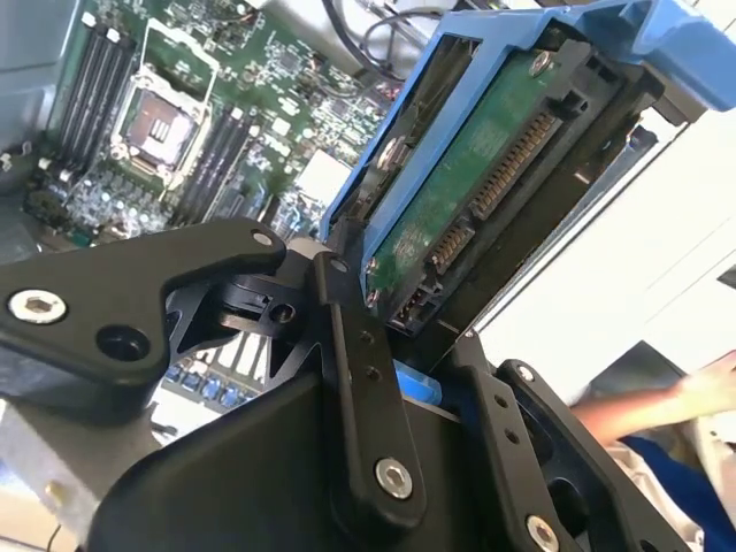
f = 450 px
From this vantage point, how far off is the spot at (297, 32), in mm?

397

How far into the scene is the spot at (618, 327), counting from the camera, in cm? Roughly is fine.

58

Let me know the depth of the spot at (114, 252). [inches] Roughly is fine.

3

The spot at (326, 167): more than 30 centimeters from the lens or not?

Yes

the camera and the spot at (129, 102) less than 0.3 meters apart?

No

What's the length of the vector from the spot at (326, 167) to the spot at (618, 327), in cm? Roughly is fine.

42

